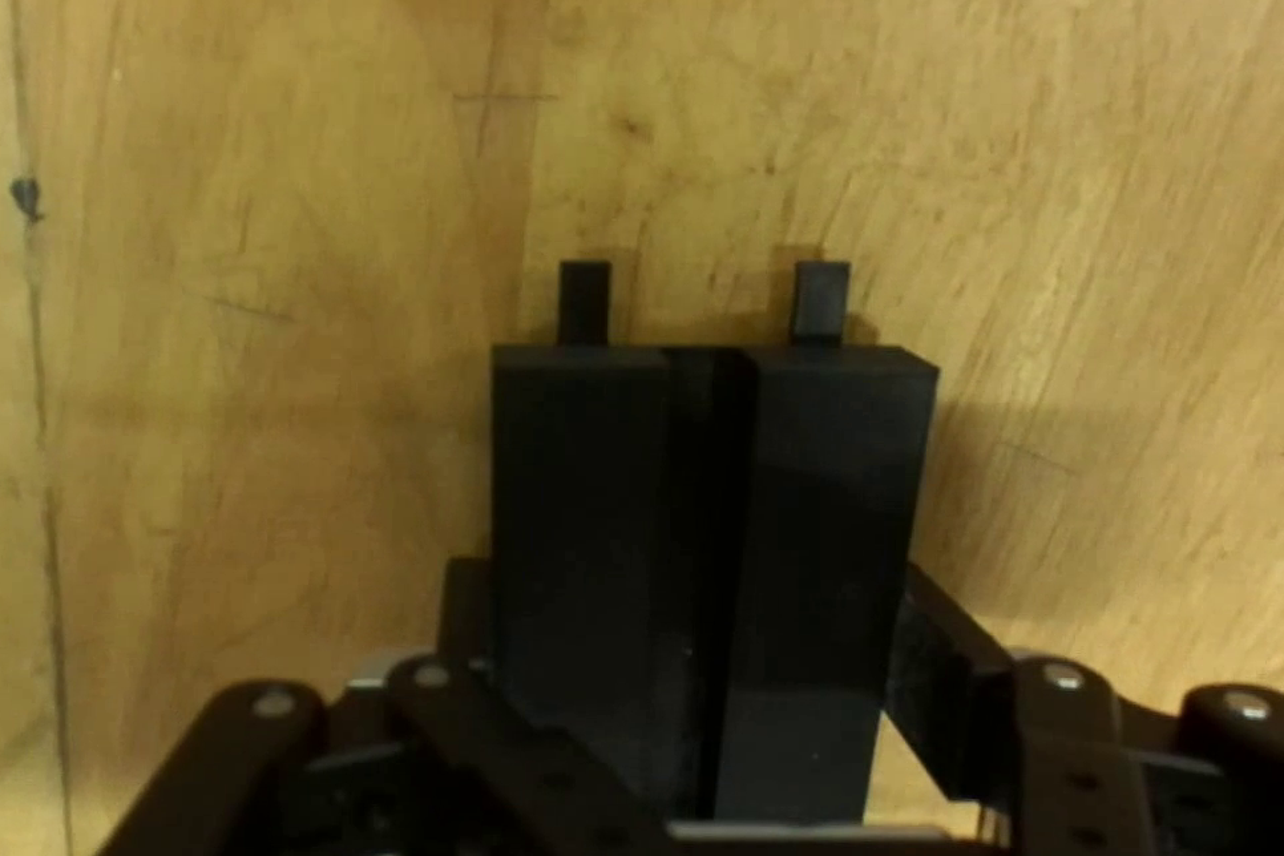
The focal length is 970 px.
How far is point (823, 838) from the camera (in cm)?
9.7
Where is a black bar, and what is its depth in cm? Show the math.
Position in the image: (840, 398)
Edges: (741, 578), (900, 590)
Apparent size = √((900 − 741)² + (590 − 578)²) = 159 px
Actual size ≈ 2.4 cm
Distance from the camera = focal length × actual size / apparent size = 970 × 2.4 / 159 = 14.6 cm
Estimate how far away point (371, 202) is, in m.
0.149
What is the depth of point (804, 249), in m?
0.151
